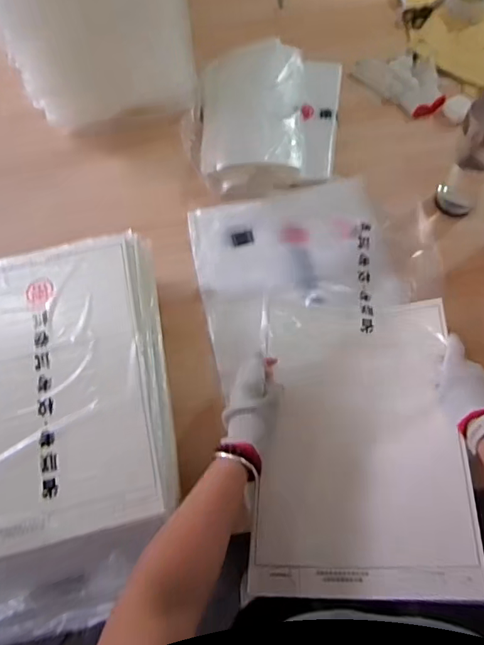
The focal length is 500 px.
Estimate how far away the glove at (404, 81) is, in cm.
91.8
